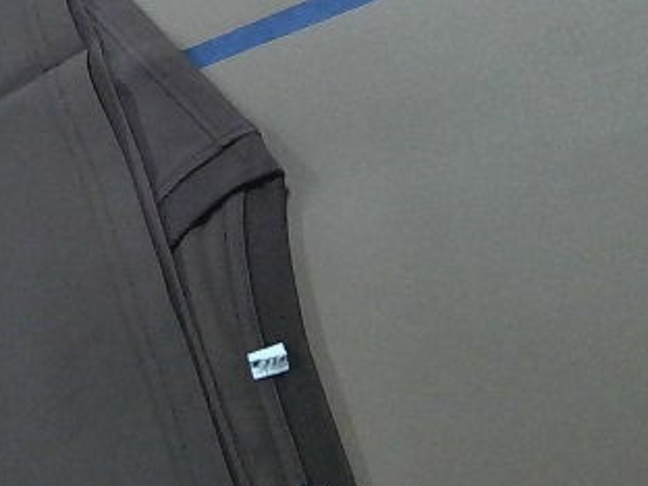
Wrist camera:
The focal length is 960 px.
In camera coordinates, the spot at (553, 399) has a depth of two hundred ninety-eight millimetres.
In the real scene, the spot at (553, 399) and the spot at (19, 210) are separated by two hundred six millimetres, point to point.
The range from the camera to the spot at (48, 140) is three hundred sixty-six millimetres.
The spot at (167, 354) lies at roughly three hundred thirty-six millimetres from the camera.
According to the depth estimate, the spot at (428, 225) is three hundred nineteen millimetres from the camera.
